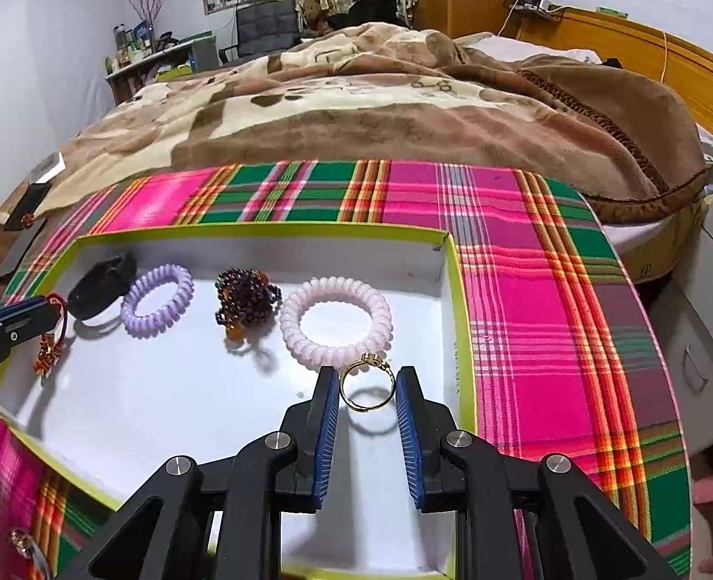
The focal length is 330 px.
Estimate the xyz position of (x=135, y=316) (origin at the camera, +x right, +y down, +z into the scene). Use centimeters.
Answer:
(-13.2, 1.6, 16.4)

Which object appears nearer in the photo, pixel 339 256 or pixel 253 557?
pixel 253 557

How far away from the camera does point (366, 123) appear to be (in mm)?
496

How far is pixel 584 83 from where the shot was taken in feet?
1.613

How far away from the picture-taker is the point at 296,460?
2.95 inches

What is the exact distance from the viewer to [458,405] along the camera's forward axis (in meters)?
0.112

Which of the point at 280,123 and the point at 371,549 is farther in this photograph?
the point at 280,123

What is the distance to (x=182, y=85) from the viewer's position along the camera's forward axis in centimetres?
102.7

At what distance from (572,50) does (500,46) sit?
32.1 centimetres

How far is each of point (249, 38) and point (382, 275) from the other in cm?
248.2

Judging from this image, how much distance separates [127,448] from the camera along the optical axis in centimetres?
11.7

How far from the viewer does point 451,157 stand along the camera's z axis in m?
0.398

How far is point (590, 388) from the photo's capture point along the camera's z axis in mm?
127

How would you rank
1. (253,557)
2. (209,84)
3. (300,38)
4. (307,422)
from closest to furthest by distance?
(253,557), (307,422), (209,84), (300,38)

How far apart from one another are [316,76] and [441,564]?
1.019 meters

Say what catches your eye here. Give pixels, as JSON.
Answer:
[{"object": "gold ring", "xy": [365, 384]}]

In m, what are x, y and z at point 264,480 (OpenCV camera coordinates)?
(-0.021, 0.043, 0.063)

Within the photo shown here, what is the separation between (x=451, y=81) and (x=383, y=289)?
2.426 feet
